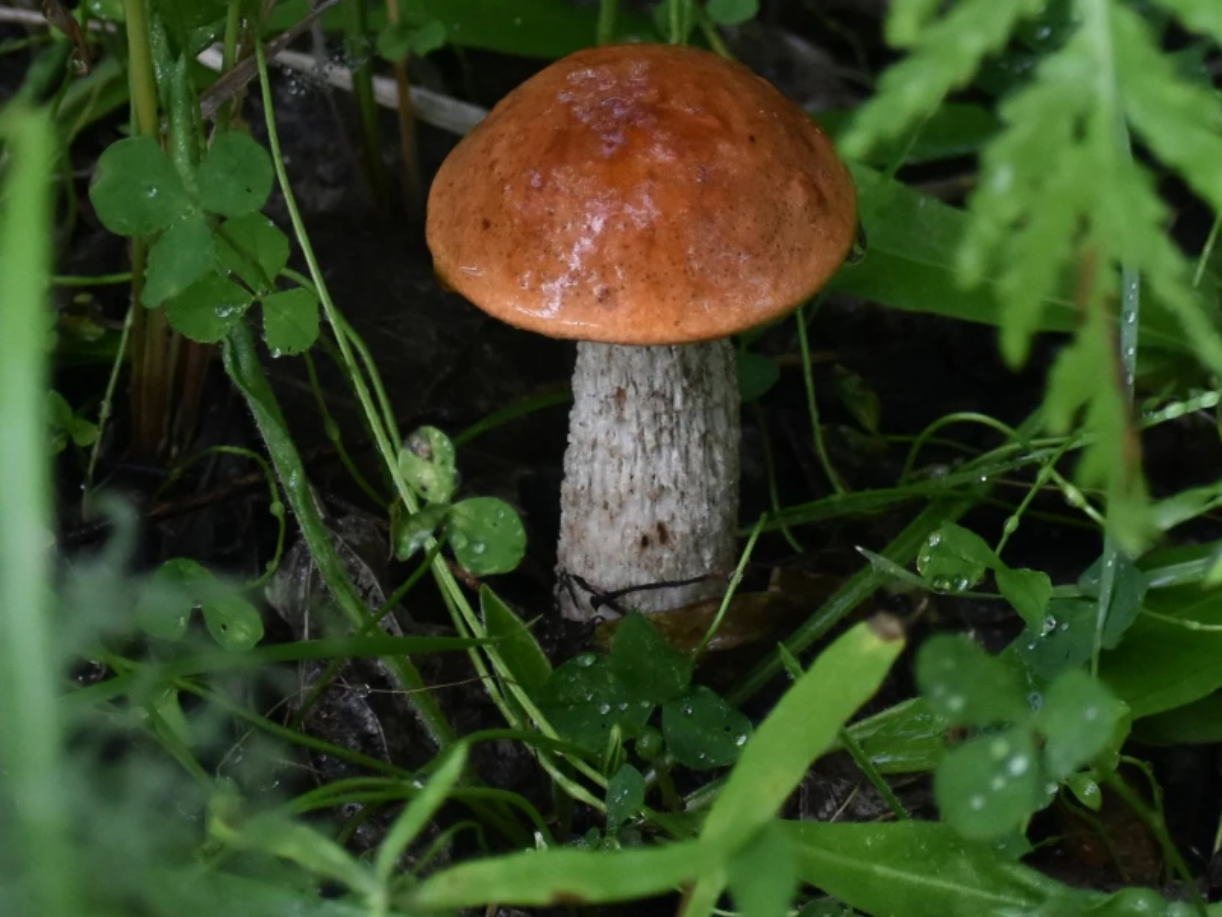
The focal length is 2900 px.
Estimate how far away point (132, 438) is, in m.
0.476
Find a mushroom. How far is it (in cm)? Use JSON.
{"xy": [643, 288], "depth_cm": 40.4}
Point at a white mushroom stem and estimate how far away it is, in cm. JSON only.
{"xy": [651, 478], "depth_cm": 46.0}
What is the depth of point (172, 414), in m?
0.474
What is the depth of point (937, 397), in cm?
50.7
